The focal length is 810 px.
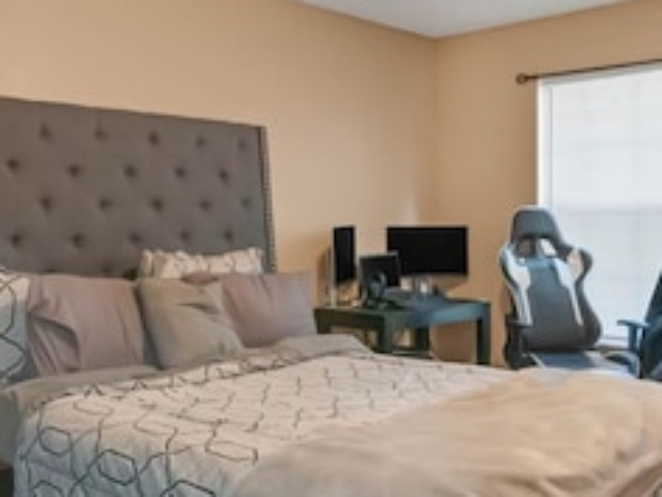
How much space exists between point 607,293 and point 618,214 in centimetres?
45

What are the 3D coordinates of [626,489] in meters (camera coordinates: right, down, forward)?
(0.71, 0.58, 1.98)

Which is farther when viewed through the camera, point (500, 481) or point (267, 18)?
point (267, 18)

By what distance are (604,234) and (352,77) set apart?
1.72 metres

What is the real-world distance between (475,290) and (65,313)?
2.97 m

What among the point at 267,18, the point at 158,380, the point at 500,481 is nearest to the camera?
the point at 500,481

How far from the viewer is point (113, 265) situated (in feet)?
11.5

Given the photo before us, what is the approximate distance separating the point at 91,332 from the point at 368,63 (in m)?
2.68

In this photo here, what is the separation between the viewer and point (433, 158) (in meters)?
5.38

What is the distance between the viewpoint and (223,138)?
13.0 ft

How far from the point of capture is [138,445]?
6.95 ft

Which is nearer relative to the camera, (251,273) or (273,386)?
(273,386)

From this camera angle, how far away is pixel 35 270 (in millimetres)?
3247

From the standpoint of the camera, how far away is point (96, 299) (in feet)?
9.76

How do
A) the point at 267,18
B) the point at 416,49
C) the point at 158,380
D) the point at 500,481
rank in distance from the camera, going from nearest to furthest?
the point at 500,481, the point at 158,380, the point at 267,18, the point at 416,49

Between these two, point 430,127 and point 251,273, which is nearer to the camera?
point 251,273

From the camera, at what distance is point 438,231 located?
4907 mm

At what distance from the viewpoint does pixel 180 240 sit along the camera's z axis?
3.75m

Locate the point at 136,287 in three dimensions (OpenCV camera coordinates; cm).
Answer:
(-76, 15, 317)

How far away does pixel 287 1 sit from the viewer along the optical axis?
439cm

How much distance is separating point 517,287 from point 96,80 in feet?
7.66

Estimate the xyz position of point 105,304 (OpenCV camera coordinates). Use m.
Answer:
(-0.83, 0.20, 2.98)

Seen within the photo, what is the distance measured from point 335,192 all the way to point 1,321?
2.26 meters
